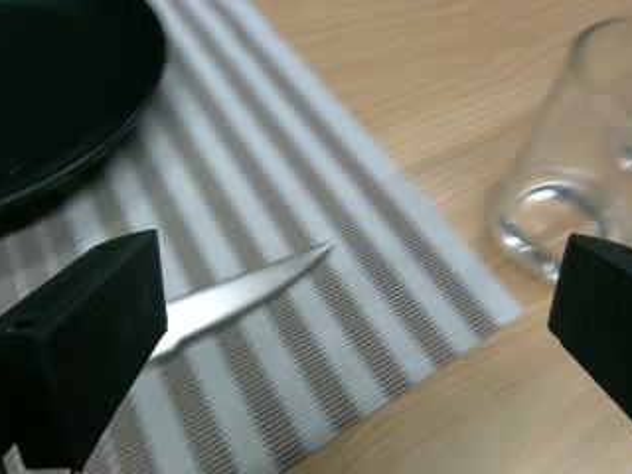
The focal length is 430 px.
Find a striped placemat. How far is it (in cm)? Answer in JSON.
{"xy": [245, 170], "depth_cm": 21.4}
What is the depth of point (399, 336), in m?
0.170
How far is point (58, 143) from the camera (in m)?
0.206
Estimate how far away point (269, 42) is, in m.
0.274
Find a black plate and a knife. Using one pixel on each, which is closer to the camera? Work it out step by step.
Black plate: pixel (30, 74), depth ≈ 23.2 cm
Knife: pixel (212, 307), depth ≈ 17.0 cm
Depths: 17.0 < 23.2
Closer: knife
